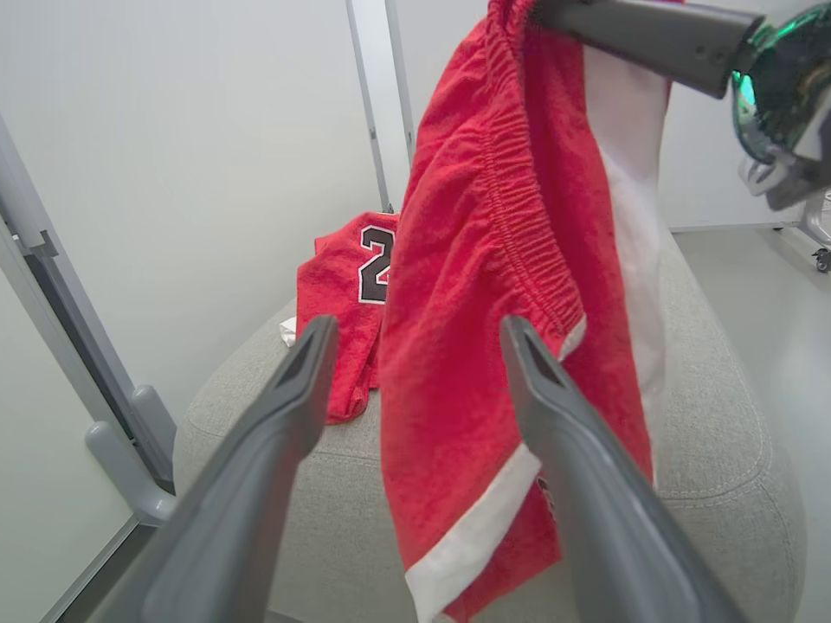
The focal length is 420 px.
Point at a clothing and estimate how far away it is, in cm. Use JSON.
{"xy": [530, 226], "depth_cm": 14.9}
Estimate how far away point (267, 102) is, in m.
0.92
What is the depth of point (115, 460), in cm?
59.7
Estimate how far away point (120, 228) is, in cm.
61.1
